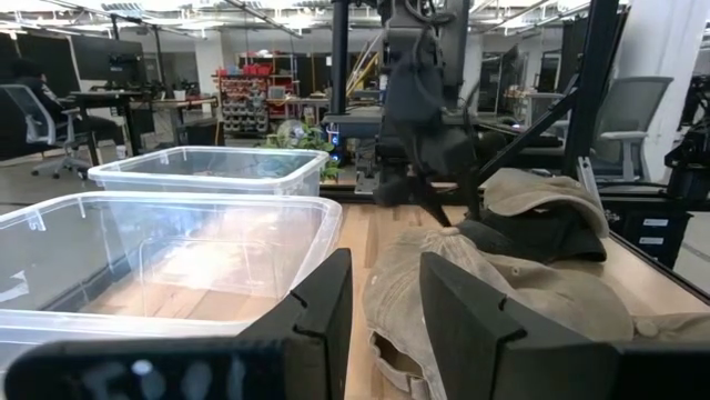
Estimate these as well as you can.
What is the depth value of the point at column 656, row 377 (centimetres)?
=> Its depth is about 3.7 cm.
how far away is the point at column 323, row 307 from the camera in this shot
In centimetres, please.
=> The camera is 7.0 cm from the point at column 323, row 307.
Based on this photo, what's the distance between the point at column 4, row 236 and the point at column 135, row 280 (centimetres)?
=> Best guess: 13.0 cm.
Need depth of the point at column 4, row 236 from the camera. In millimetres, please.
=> Roughly 289 mm.
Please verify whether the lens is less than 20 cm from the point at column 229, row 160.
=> nope
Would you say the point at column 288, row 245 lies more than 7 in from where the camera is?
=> yep
